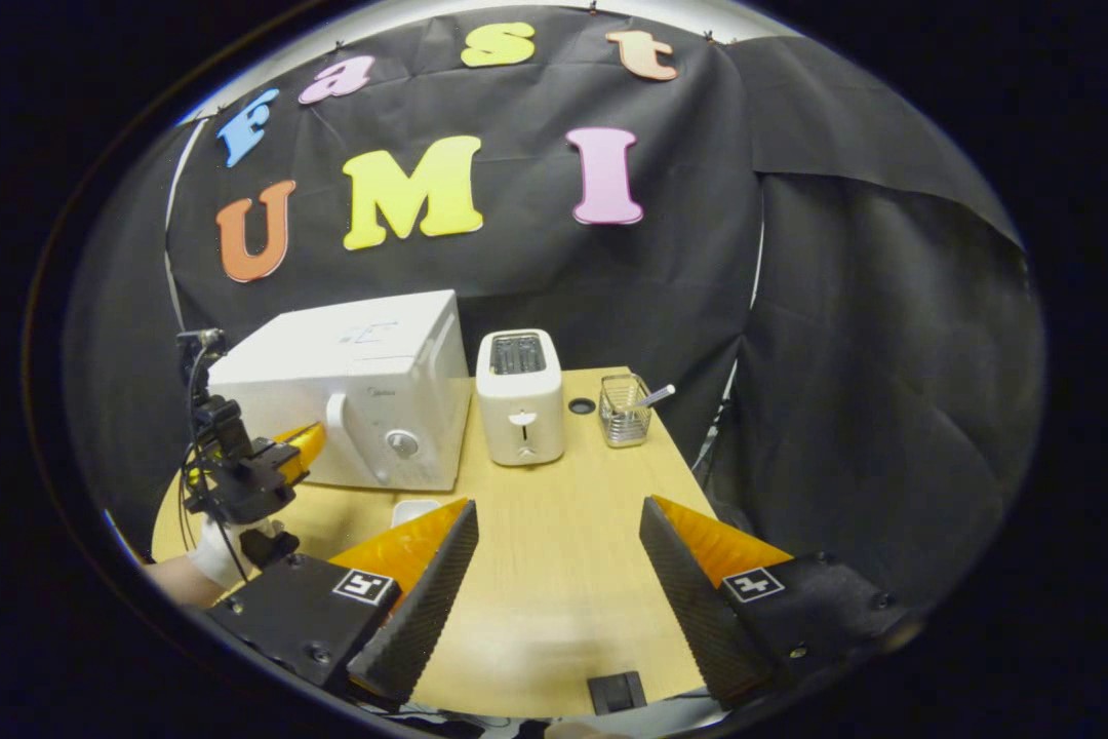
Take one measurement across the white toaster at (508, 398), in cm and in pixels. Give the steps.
Actual size ≈ 11.7 cm
Opposite edges: (478, 401), (562, 394)
Size in the image = √((562 − 478)² + (401 − 394)²) = 84 px
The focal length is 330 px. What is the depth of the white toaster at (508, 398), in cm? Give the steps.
Depth = focal length × actual size ÷ size in the image = 330 × 11.7 ÷ 84 = 46.0 cm
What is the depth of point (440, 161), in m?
0.607
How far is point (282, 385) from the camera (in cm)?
31.8
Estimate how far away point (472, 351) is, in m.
0.852
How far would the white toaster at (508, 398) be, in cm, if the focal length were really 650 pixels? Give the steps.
Depth = focal length × actual size ÷ size in the image = 650 × 11.7 ÷ 84 = 90.5 cm
